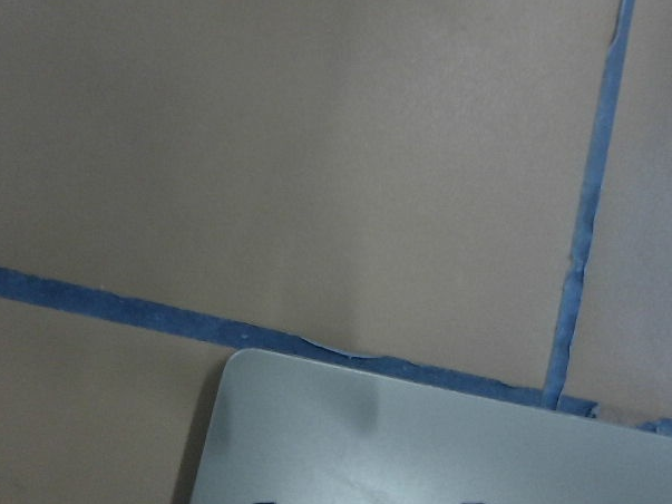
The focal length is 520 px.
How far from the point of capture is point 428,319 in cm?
21.3

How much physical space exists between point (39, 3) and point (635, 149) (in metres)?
0.253

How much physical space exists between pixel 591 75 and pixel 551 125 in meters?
0.032

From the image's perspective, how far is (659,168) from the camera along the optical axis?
241mm

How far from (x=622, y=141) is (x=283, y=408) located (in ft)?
0.626

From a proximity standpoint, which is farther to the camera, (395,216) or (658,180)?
(658,180)

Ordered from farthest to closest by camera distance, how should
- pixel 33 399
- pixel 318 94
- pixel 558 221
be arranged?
pixel 558 221 > pixel 318 94 > pixel 33 399

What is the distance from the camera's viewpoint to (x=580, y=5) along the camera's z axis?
0.766ft

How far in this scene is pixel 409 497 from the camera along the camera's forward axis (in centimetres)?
20.1

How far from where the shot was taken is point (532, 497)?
0.697 ft

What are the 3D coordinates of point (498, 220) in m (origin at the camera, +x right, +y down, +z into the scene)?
(0.069, -0.014, 0.222)

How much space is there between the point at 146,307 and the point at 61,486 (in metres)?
0.068

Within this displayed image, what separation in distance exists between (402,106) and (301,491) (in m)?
0.155

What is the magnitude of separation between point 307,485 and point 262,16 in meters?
0.179

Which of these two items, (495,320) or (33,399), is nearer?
(33,399)

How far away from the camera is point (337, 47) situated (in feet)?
0.680

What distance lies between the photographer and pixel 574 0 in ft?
0.764

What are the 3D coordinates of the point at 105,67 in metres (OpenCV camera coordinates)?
(-0.084, -0.067, 0.187)

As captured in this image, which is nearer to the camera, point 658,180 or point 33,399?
point 33,399

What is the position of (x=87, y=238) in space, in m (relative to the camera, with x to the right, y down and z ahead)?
(-0.089, -0.005, 0.184)

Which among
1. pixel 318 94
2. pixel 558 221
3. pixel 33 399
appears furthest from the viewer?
pixel 558 221

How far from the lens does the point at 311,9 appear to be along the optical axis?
0.205 metres

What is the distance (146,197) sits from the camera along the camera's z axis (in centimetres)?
18.9
